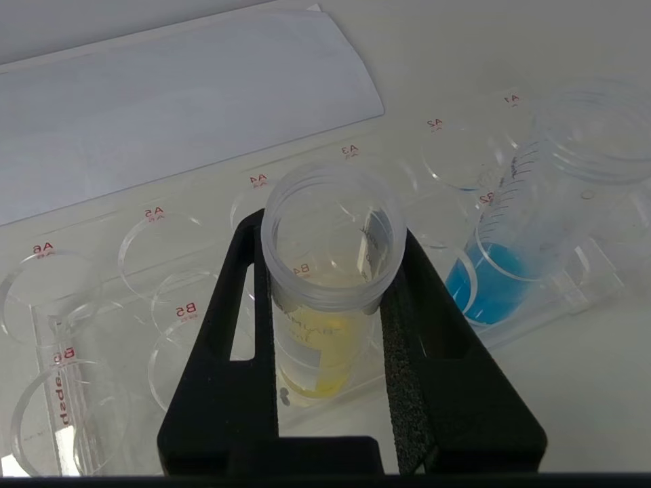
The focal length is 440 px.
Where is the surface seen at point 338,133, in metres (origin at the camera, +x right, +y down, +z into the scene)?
(0.007, -0.063, 0.253)

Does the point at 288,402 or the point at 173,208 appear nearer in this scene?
the point at 288,402

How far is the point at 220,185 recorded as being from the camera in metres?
0.229

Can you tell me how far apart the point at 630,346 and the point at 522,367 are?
5.7 centimetres

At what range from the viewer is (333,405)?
0.189 m

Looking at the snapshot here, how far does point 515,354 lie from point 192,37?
0.261 meters

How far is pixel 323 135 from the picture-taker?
0.824 feet

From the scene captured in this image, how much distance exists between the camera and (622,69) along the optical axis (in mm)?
307

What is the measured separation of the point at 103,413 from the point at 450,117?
242mm

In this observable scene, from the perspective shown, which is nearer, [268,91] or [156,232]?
[156,232]

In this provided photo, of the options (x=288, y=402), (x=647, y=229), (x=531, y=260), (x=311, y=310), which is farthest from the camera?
(x=647, y=229)

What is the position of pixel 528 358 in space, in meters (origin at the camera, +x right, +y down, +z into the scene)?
(0.093, 0.053, 0.211)

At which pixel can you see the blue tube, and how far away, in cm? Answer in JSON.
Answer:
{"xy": [534, 224], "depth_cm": 13.5}

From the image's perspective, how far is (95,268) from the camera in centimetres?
20.2

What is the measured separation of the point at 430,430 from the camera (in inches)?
2.67

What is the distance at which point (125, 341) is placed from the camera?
18.9cm

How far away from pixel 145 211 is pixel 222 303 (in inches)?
5.81

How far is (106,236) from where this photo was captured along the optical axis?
0.210 m
